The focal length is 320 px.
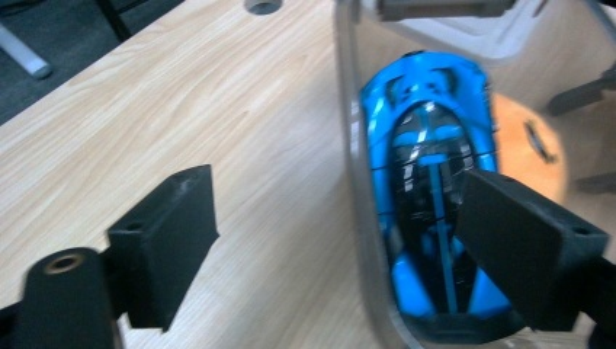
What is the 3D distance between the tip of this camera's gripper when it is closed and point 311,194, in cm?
16.8

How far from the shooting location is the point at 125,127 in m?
0.320

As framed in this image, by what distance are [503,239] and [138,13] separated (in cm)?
168.7

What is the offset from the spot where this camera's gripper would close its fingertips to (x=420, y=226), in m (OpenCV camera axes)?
(0.046, 0.018, 0.042)

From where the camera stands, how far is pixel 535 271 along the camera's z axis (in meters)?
0.070

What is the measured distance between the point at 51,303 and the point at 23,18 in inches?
75.72

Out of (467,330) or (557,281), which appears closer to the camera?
(557,281)

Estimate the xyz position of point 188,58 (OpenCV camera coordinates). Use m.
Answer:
(-0.138, -0.133, 0.361)

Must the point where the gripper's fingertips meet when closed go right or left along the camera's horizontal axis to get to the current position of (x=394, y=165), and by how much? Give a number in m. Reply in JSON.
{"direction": "right", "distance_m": 0.035}

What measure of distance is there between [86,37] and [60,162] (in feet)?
4.431

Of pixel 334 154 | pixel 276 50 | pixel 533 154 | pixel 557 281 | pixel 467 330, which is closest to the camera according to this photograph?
pixel 557 281

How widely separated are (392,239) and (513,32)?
33.1 centimetres

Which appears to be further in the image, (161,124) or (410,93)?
(161,124)

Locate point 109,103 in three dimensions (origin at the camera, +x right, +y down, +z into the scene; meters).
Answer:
(-0.212, -0.075, 0.334)

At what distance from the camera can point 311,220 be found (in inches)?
10.63

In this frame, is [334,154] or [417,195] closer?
[417,195]

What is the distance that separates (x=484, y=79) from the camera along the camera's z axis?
160 millimetres

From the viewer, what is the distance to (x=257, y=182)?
0.288 metres

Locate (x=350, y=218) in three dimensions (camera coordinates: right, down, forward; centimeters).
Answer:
(3.6, 3.8, 27.0)

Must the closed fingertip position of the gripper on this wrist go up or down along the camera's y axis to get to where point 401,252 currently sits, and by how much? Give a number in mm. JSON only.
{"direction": "down", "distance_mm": 31}

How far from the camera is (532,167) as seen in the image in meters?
0.195

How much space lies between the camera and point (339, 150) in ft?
0.984

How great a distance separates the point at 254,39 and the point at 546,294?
0.374m

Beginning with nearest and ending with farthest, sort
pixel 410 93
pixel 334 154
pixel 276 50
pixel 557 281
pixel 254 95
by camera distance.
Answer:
pixel 557 281
pixel 410 93
pixel 334 154
pixel 254 95
pixel 276 50

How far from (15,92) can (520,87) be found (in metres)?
1.624

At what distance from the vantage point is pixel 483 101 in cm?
15.8

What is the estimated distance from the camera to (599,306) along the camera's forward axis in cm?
6.2
